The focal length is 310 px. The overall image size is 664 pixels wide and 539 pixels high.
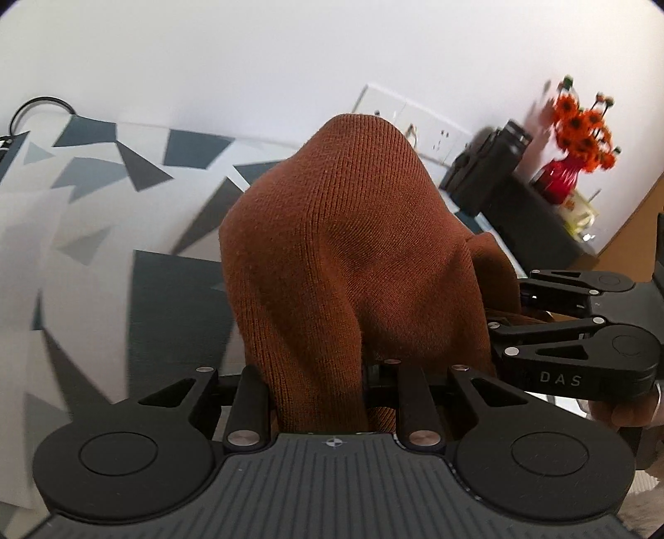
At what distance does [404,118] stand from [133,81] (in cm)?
45.4

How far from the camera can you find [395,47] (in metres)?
0.391

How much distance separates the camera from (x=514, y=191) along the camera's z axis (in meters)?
0.600

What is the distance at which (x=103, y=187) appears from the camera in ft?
0.869

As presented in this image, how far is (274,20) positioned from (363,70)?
0.536 feet

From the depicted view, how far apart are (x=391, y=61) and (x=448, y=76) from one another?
0.120m

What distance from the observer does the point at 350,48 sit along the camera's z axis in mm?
380

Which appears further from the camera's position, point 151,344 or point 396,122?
point 396,122

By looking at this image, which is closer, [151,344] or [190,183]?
[151,344]

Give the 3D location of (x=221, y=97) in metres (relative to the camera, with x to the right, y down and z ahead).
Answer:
(-0.161, -0.267, 0.386)

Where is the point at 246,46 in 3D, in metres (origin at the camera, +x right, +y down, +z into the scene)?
(-0.118, -0.325, 0.337)

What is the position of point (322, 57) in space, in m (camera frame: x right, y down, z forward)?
(-0.012, -0.329, 0.382)

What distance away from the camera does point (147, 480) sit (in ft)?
0.134

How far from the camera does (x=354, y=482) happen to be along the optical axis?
0.046m

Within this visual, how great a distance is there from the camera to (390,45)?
1.269 feet

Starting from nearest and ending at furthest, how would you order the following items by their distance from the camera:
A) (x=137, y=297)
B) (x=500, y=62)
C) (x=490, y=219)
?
(x=137, y=297), (x=500, y=62), (x=490, y=219)

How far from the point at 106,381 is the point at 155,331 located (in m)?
0.056

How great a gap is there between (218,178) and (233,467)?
14.27 inches

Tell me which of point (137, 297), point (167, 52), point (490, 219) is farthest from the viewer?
point (490, 219)

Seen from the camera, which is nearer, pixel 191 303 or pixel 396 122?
pixel 191 303

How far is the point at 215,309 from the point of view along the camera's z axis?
0.240 metres

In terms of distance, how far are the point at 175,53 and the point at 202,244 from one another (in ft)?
0.973

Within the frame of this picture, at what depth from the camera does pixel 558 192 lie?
1.886 feet
